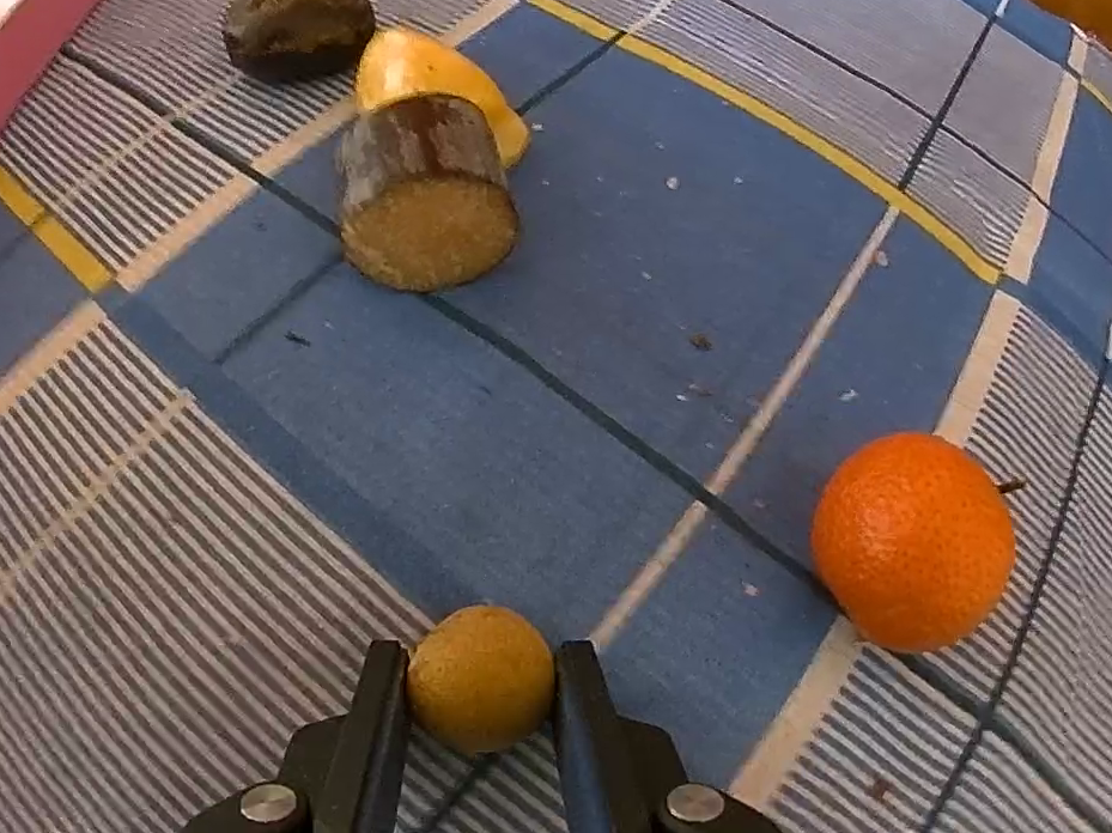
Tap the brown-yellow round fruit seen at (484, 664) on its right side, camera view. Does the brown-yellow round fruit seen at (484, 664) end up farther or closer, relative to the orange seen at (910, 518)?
farther

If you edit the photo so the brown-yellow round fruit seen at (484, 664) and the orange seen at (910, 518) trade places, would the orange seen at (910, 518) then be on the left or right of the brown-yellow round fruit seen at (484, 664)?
left

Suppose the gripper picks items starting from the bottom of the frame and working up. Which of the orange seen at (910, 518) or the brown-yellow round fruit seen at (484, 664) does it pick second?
the orange

